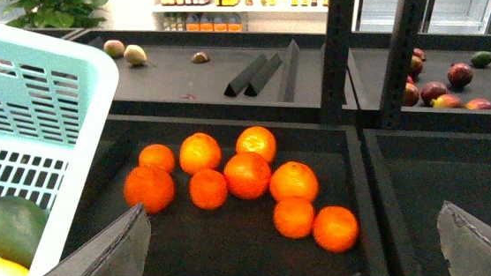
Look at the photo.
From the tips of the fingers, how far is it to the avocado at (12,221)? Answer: 352 mm
